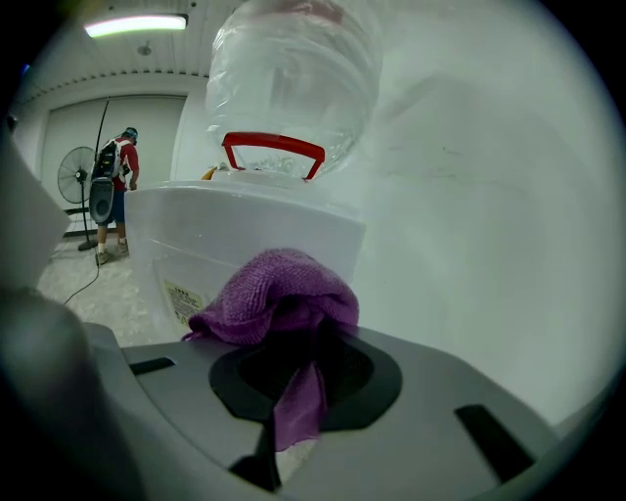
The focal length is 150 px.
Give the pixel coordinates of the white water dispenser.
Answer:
[225,245]

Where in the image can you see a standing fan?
[72,181]

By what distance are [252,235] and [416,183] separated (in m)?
0.342

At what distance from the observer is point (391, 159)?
0.304 m

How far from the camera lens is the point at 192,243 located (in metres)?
0.111

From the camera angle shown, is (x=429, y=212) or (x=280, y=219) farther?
(x=429, y=212)

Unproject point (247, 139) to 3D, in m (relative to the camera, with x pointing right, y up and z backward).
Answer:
(-0.069, 0.113, -0.126)

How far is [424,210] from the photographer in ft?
0.867

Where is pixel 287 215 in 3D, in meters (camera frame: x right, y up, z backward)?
(-0.019, 0.022, -0.100)

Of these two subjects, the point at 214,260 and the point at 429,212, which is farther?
the point at 429,212

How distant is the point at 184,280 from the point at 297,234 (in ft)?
0.449

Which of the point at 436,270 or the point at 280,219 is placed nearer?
the point at 280,219

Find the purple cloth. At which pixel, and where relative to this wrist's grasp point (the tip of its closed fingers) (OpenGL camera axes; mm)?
(279,293), offset (-15, 25, 18)

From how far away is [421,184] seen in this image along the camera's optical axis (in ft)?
0.864

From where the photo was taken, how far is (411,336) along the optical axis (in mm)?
285

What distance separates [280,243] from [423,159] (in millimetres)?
353

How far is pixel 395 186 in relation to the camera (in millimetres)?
307

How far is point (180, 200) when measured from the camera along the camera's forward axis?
100 millimetres

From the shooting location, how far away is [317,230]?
10.3 cm

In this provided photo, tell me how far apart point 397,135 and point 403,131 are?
1.7 cm
